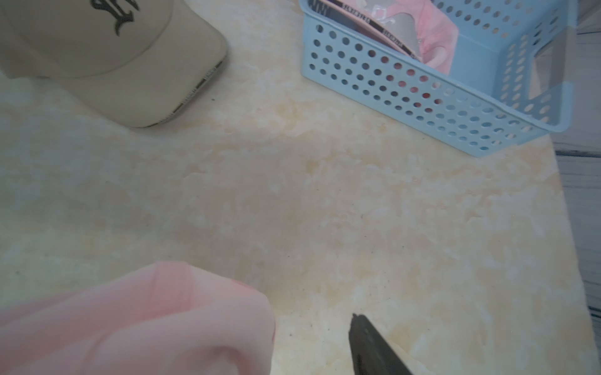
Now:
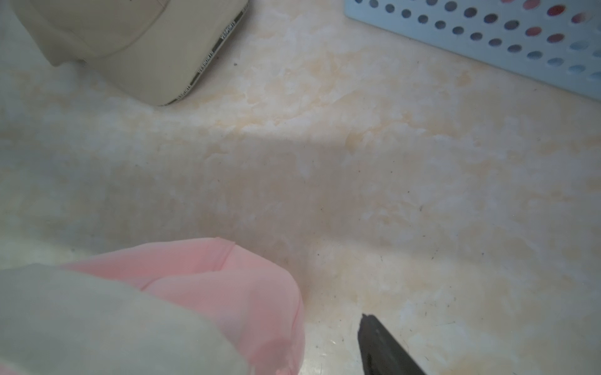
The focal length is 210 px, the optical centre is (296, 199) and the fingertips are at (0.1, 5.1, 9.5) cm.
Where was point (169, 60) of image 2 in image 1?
[153, 90]
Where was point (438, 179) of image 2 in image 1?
[372, 195]
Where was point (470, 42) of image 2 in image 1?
[384, 105]
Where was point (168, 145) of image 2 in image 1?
[145, 164]
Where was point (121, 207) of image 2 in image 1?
[89, 221]
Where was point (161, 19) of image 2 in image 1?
[148, 56]
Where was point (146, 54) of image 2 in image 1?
[129, 82]
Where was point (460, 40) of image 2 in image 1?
[379, 103]
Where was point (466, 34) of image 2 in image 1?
[381, 100]
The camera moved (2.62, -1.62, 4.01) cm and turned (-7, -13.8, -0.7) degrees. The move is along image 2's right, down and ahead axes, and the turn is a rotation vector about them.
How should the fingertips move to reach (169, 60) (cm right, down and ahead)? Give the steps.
In image 1: (153, 90)
Lens distortion: small
Without the rotation = (153, 90) rotated by (7, 13.8, 0.7) degrees = (212, 70)
Disparity in x = 212 - 169 = 43 px
Pixels from centre = 212 - 296 = -84 px
Depth = (focal length * move right - pixels from centre * move ahead) / disparity = (210 * 2.62 - (-84) * 4.01) / 43 = (550.2 - (-336.84)) / 43 = 887.04 / 43 = 20.6 cm
Right of the camera ≈ -12.4 cm
Down from the camera ≈ -12.8 cm
Offset = (right, down, depth) - fingertips = (-12.4, -12.8, 20.6) - (0.1, 5.1, 9.5) = (-12.5, -17.9, 11.1) cm
If I closed now, would that point be between the fingertips? no
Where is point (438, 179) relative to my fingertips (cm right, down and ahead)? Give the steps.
In image 1: (372, 195)
Lens distortion: small, but non-square pixels can throw off triangulation
Estimated depth ≈ 17.9 cm
Right of the camera = (x - centre x) * depth / focal length = (438 - 296) * 17.9 / 210 = 12.1 cm
Down from the camera = (y - centre y) * depth / focal length = (179 - 199) * 17.9 / 210 = -1.7 cm
Offset = (right, down, depth) - fingertips = (12.1, -1.7, 17.9) - (0.1, 5.1, 9.5) = (12.0, -6.8, 8.4) cm
If I closed now, would that point be between the fingertips? no
